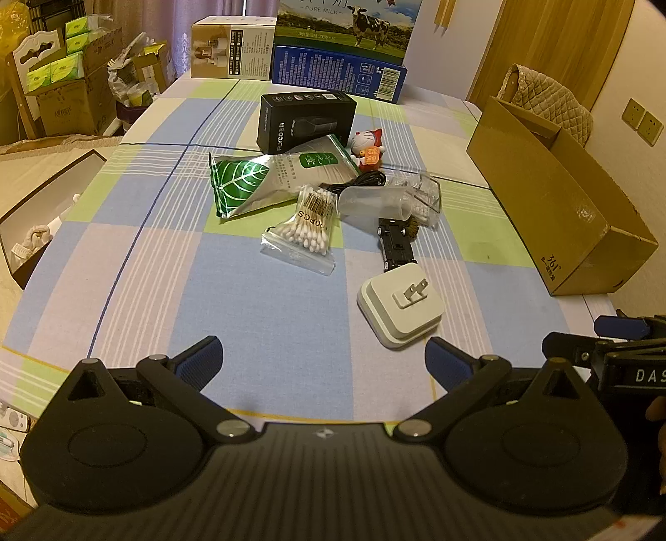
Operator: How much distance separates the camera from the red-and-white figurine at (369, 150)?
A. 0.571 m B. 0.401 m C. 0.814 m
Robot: B
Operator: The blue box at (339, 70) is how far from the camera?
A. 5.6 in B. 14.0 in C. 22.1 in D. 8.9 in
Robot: C
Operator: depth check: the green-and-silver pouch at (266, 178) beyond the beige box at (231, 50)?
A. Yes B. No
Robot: B
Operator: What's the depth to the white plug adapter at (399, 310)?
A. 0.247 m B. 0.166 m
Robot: A
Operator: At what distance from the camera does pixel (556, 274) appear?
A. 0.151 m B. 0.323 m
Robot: B
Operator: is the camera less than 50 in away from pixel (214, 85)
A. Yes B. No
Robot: A
